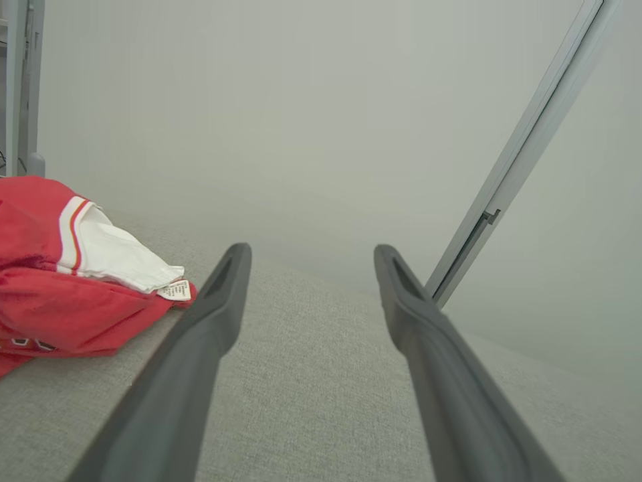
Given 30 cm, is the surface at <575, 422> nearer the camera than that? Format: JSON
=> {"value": false}
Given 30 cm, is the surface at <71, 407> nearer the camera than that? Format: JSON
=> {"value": true}
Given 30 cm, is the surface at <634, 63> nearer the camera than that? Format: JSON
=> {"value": false}
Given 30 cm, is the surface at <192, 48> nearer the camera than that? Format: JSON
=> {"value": false}
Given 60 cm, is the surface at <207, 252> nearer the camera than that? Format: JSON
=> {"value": true}
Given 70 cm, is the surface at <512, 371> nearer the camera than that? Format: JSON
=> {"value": true}
